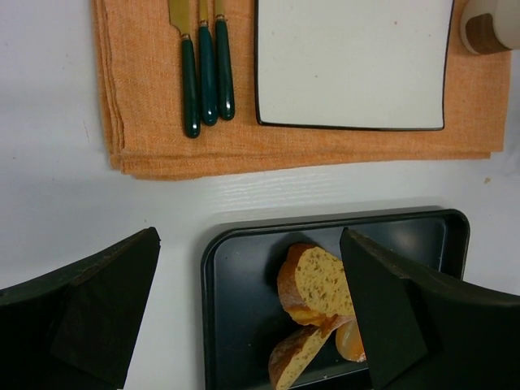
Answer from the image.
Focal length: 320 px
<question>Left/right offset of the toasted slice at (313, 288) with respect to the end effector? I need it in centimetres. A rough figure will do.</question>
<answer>right: 6</answer>
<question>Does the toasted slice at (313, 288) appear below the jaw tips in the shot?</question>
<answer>yes</answer>
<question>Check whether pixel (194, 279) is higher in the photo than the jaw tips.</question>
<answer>no</answer>
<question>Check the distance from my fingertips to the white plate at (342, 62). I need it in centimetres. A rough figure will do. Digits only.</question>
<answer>23</answer>
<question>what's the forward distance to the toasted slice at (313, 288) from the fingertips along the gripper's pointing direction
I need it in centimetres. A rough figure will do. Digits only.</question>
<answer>6</answer>
